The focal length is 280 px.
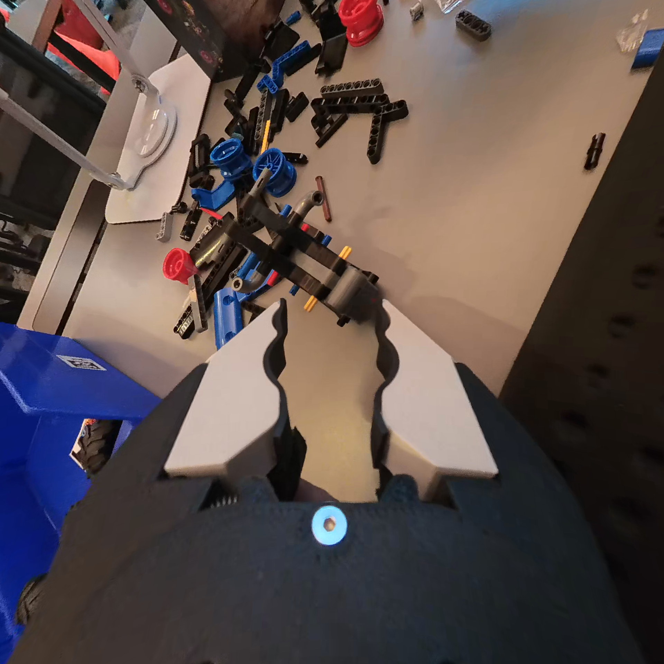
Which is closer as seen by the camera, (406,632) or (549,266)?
(406,632)

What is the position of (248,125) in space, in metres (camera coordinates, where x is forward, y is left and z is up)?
(0.265, 0.079, 0.196)

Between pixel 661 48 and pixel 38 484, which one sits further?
pixel 38 484

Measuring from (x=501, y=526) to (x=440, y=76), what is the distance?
25.4 cm

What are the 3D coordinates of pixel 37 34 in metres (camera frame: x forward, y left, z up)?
(1.010, 1.067, 1.079)

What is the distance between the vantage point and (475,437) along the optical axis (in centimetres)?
6.8

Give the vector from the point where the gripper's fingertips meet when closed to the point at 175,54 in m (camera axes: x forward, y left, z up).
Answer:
(0.230, 0.214, 0.365)

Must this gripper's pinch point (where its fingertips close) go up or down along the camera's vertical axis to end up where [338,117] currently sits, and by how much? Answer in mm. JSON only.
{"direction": "up", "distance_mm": 152}

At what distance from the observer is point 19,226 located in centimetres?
253.6

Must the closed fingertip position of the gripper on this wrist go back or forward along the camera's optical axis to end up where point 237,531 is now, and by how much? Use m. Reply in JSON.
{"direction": "back", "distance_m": 0.103}

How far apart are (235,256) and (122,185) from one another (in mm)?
237

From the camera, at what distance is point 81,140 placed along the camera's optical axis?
1.028m

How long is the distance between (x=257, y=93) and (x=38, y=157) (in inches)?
48.72

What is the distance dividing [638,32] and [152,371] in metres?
0.408

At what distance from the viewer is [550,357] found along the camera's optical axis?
12.2 cm

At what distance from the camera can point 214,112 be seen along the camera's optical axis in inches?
12.22

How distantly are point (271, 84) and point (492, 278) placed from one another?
0.269 meters

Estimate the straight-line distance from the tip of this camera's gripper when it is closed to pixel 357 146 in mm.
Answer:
140

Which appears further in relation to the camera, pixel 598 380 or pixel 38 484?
pixel 38 484

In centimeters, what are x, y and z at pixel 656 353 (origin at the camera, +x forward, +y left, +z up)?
(10.5, -12.2, -0.8)

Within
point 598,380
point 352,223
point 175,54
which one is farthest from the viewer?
point 175,54

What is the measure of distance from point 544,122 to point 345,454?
0.222 metres

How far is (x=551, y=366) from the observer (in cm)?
12.1

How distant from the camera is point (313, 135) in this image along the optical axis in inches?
9.20

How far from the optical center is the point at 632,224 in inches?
4.55

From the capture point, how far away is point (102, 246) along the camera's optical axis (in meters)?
0.379

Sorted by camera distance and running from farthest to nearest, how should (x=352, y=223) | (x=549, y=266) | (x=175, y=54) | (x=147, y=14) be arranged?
1. (x=147, y=14)
2. (x=175, y=54)
3. (x=352, y=223)
4. (x=549, y=266)
